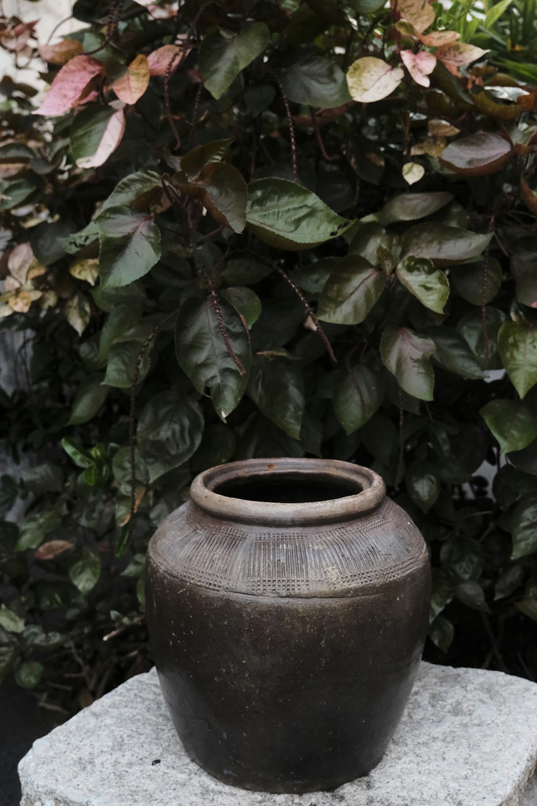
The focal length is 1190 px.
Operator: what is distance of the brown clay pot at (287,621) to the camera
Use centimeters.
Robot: 110.1 cm
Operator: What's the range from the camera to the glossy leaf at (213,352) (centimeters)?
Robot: 125.5 cm
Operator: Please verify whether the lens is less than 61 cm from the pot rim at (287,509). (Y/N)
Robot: N
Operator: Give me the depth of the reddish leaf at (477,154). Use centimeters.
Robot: 132.4 cm
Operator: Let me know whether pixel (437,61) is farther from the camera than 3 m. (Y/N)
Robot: N
